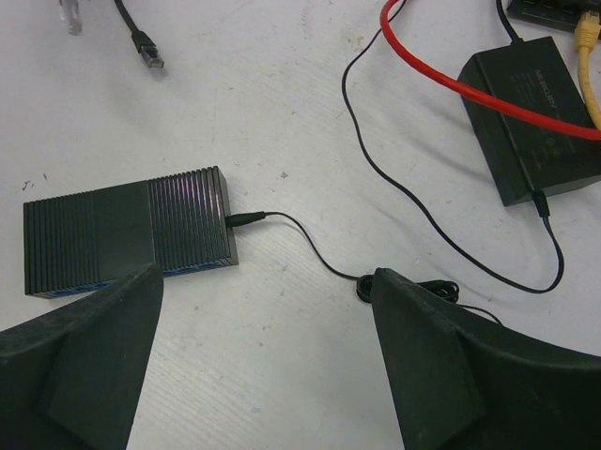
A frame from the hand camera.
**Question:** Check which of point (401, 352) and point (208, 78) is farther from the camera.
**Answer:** point (208, 78)

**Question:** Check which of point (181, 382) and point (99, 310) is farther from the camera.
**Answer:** point (181, 382)

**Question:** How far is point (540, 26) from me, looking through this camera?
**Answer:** 33.3 centimeters

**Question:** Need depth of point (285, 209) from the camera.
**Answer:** 29.7 centimeters

